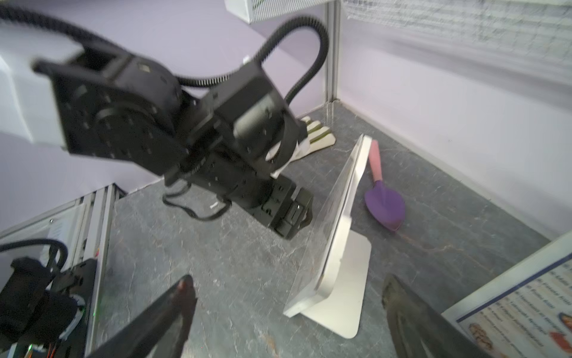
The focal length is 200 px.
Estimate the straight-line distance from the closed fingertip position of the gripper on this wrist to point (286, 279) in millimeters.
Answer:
267

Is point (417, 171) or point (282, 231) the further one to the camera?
point (417, 171)

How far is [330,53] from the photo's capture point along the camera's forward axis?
0.617 meters

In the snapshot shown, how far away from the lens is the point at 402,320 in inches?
3.18

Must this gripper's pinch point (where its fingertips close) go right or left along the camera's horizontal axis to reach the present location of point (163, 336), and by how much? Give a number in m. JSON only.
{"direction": "left", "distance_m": 0.048}

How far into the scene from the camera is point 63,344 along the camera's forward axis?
1.013 feet

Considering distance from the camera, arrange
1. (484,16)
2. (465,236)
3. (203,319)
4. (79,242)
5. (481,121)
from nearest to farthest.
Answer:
(484,16), (203,319), (465,236), (481,121), (79,242)

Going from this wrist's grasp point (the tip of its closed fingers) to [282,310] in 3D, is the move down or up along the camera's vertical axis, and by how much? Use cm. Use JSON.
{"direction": "down", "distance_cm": 14.5}

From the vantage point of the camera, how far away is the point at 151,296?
0.348m

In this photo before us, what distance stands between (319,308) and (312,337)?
1.37 inches

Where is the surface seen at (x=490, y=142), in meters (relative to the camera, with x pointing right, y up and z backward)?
(0.378, 0.055, -0.371)

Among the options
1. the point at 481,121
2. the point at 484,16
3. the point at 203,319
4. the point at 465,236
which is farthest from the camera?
the point at 481,121

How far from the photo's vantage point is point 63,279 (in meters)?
0.371

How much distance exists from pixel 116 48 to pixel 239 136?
114 millimetres

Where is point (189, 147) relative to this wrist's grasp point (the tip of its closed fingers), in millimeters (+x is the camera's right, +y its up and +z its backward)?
(-78, 70, -63)

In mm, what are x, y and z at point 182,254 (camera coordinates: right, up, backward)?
(-206, -147, -391)

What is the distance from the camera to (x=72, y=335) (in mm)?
317

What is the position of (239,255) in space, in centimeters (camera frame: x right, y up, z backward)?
(-9.0, -14.2, -37.4)

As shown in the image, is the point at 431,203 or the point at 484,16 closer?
the point at 484,16

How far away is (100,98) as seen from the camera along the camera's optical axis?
0.395ft

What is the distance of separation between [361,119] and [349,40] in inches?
8.30

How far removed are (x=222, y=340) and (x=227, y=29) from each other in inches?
22.67

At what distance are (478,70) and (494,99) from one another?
54 millimetres

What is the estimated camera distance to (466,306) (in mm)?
243

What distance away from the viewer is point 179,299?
0.082 meters

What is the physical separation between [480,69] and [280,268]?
1.561ft

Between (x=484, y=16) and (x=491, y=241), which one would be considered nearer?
(x=484, y=16)
